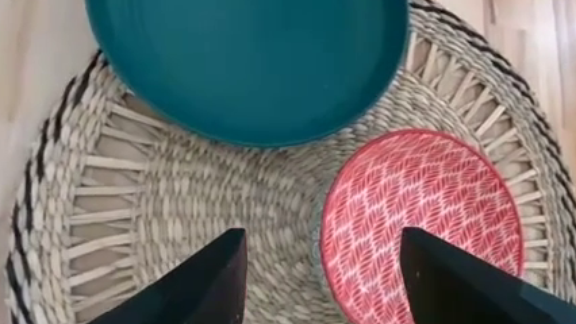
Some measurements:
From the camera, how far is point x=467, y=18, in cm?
Roughly 34.6 centimetres.
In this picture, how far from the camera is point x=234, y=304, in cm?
Roughly 8.7 centimetres.
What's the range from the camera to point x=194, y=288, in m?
Roughly 0.071 metres.
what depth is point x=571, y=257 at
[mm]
Roughly 319 millimetres.
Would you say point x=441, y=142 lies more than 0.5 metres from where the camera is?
No.
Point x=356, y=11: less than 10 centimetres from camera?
No.
